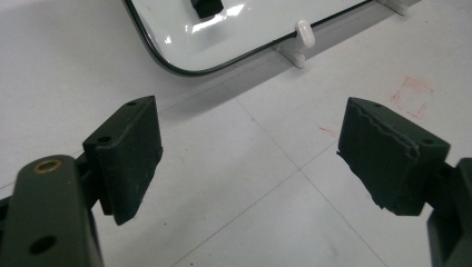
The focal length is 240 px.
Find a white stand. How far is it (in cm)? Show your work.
Pixel: (291, 48)
Edges: (287, 58), (312, 32)
Span in pixels = sqrt((312 - 287)^2 + (58 - 32)^2) = 36 px
Real span: about 3.0 cm
Depth = focal length * real span / span in pixels = 240 * 3.0 / 36 = 20.0 cm
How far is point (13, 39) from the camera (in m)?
0.204
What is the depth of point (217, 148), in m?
0.166
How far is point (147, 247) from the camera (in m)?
0.130
